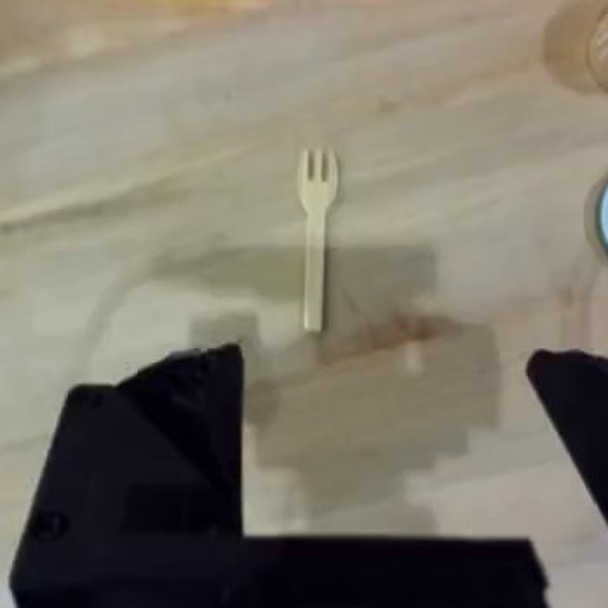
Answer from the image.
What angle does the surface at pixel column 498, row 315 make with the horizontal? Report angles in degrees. 0
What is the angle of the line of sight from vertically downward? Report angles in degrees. 3
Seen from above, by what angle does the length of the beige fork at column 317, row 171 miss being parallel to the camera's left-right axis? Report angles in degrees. 90
